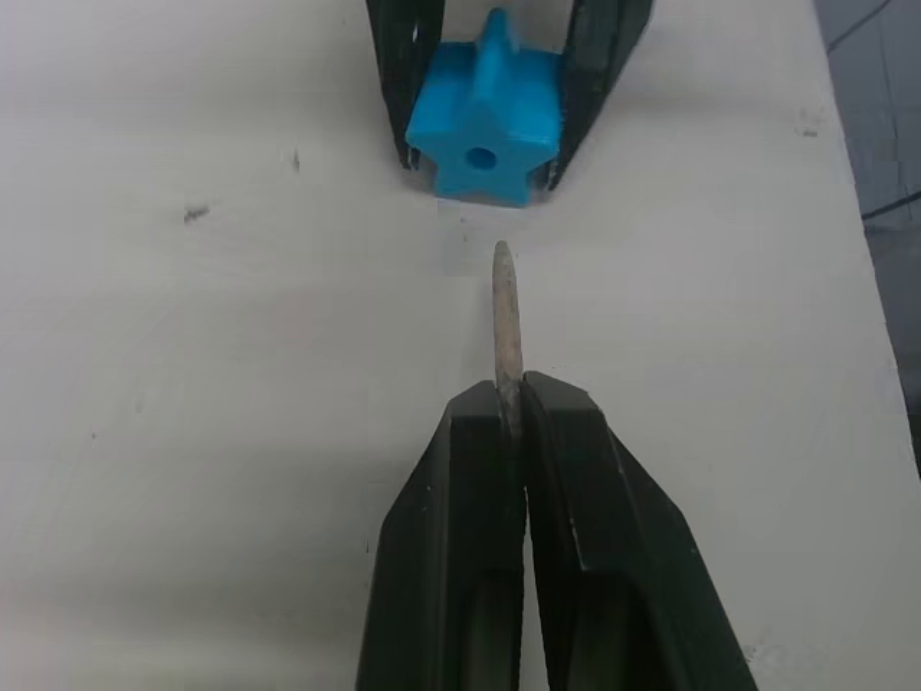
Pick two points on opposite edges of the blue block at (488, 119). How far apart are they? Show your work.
True size ≈ 3.6 cm
Edge pixels: (464, 193), (516, 39)
Apparent size = √((516 - 464)² + (193 - 39)²) = 163 px
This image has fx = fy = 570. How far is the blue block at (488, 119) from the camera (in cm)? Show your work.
Distance = focal length × true size / apparent size = 570 × 3.6 / 163 = 12.6 cm
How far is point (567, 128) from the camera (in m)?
0.129
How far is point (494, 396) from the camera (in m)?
0.085
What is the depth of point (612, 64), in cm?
12.0
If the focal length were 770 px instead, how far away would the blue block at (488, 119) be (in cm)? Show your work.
Distance = focal length × true size / apparent size = 770 × 3.6 / 163 = 17.0 cm
